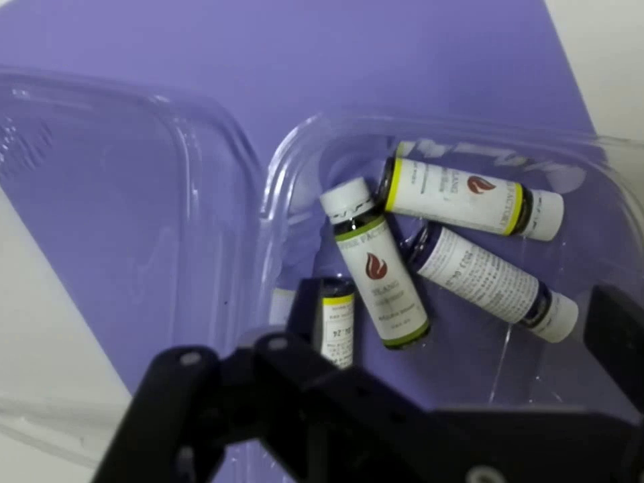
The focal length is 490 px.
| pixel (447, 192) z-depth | 0.205 m |
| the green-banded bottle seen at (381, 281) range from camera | 0.216 m |
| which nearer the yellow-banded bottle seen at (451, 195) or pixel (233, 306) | the yellow-banded bottle seen at (451, 195) |
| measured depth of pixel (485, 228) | 0.210 m |
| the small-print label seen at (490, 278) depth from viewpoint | 0.209 m |
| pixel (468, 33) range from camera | 0.213 m |
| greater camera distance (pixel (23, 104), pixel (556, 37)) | pixel (23, 104) |
